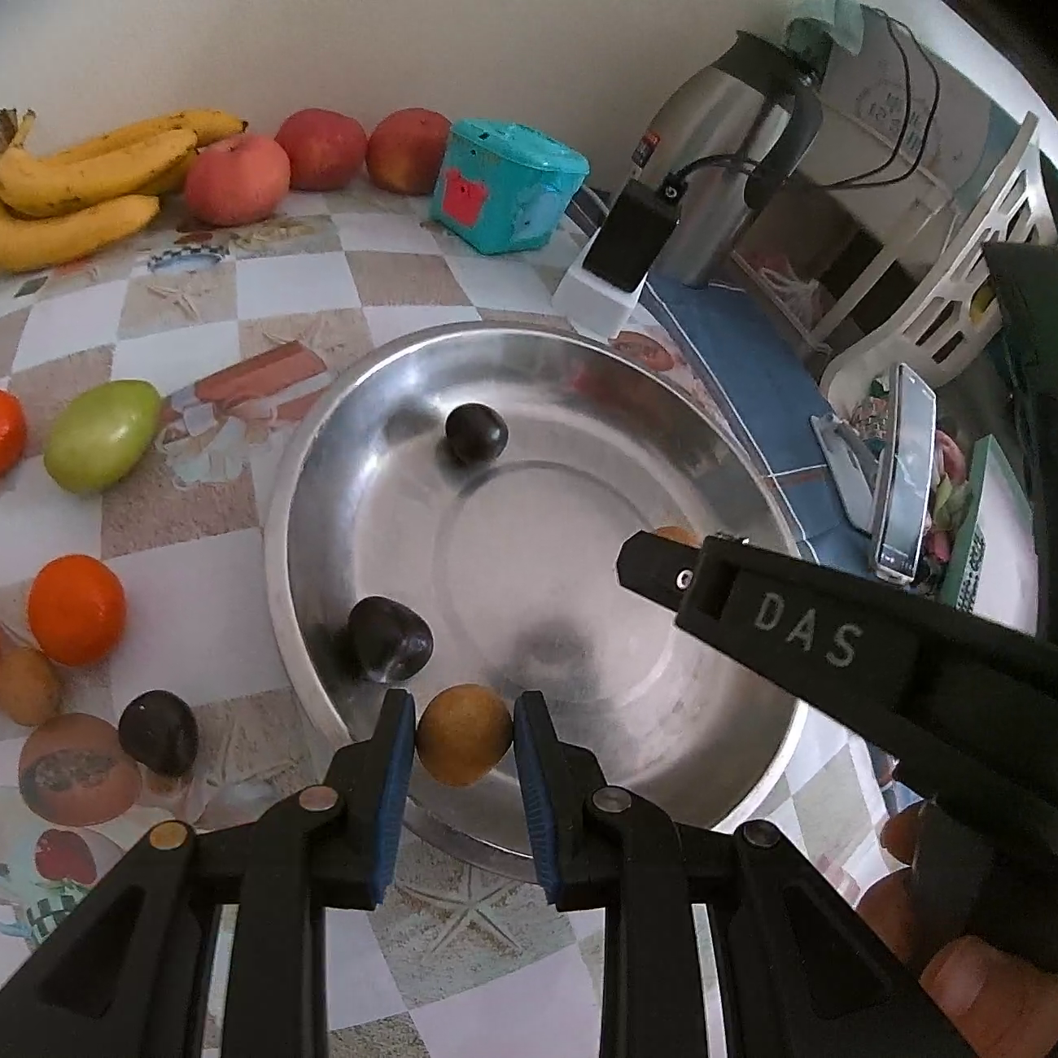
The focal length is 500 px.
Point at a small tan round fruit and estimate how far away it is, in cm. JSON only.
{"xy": [465, 729], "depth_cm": 11.3}
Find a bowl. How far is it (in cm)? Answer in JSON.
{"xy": [500, 553], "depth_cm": 20.3}
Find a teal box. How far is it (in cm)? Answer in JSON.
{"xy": [505, 185], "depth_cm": 24.4}
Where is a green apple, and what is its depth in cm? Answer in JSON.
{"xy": [98, 439], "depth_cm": 14.4}
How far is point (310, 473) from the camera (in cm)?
16.3
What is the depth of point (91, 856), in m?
0.114
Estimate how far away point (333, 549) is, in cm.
17.4
